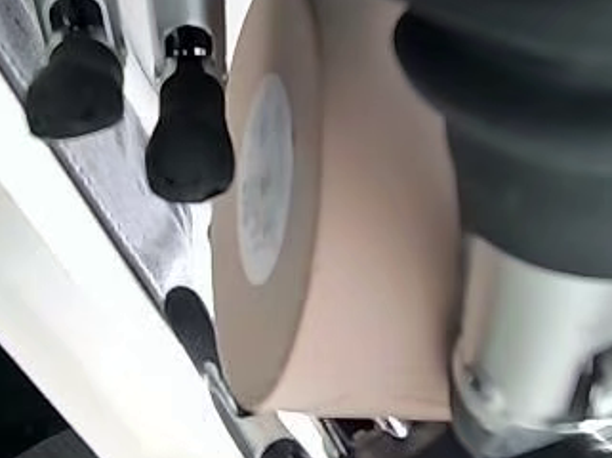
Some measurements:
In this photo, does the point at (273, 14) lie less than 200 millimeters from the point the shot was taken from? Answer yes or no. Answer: yes
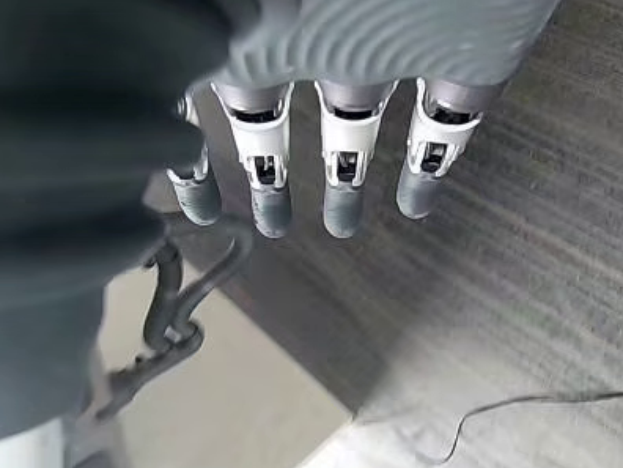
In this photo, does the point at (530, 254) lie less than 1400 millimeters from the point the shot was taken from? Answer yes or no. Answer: yes
